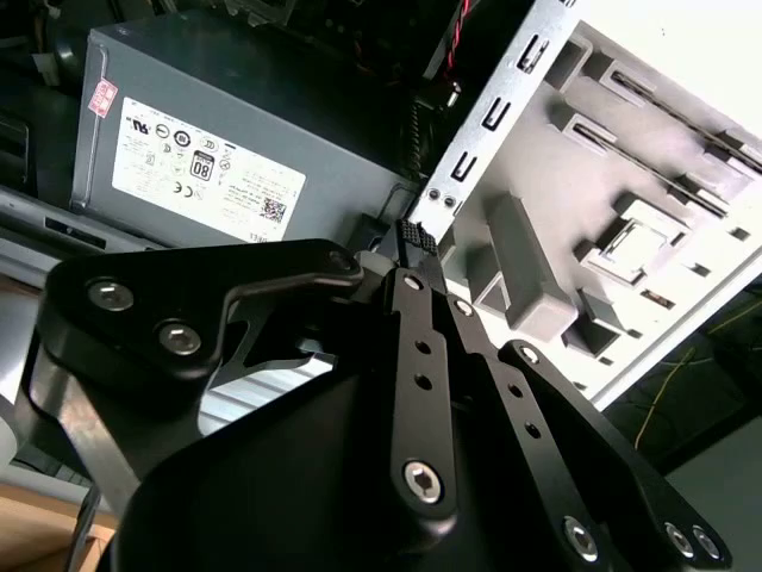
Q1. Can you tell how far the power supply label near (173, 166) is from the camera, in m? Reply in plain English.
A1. The range from the camera to the power supply label near (173, 166) is 0.201m.

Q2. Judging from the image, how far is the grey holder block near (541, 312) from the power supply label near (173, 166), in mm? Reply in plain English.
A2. The Euclidean distance from the grey holder block near (541, 312) to the power supply label near (173, 166) measures 193mm.

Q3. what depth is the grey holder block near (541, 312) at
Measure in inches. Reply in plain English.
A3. The distance between the lens and the grey holder block near (541, 312) is 9.9in.

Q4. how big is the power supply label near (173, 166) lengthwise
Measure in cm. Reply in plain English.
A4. A ruler laid along the power supply label near (173, 166) would read about 7.7cm.

